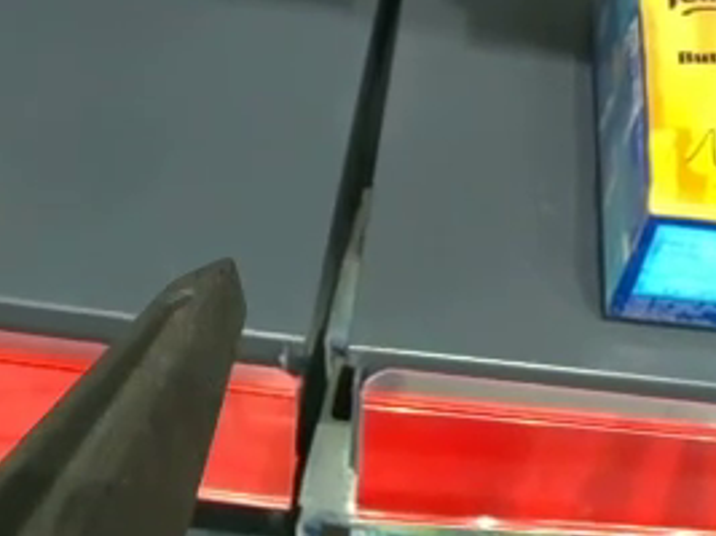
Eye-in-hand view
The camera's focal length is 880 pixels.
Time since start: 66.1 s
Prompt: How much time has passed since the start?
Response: 66.1 s

Prompt: Along the viewing direction, how far away is the red price rail located at column 671, row 470?
Response: 225 mm.

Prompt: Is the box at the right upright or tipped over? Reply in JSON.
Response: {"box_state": "upright"}

Prompt: Which one's further back, the point at column 658, row 269 or the point at column 518, row 210?
Response: The point at column 518, row 210.

Prompt: Tell me the distance between the camera and the point at column 620, row 237.
Response: 225 mm.

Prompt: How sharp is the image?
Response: Somewhat blurry

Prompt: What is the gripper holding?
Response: The gripper doesn't appear to be holding anything.

Prompt: Which is the more faraway one, the point at column 602, row 191 or the point at column 344, row 6?
Response: The point at column 344, row 6.

